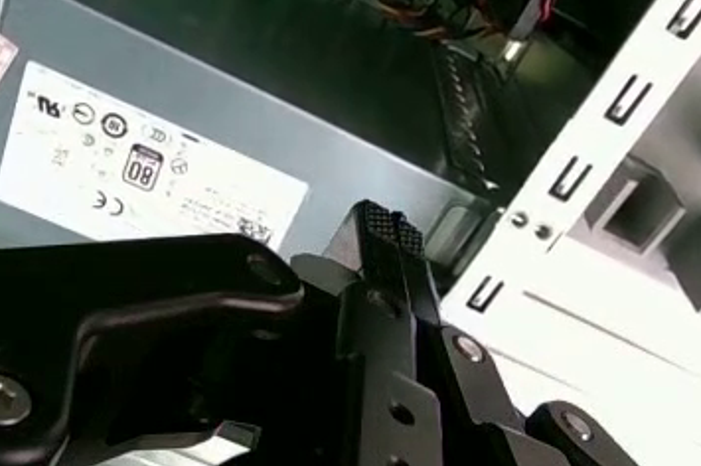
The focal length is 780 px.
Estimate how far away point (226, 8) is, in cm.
23.2
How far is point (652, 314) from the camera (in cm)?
41.3
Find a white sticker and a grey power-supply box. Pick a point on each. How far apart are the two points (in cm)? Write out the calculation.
White sticker: pixel (95, 164), depth ≈ 20.9 cm
Grey power-supply box: pixel (160, 81), depth ≈ 19.5 cm
Difference across the image ≈ 2.7 cm
Depth difference = 20.9 - 19.5 = 1.4 cm
Distance = √(difference across the image² + depth difference²) = √(2.7² + 1.4²) = 3.0 cm
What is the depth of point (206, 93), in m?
0.196
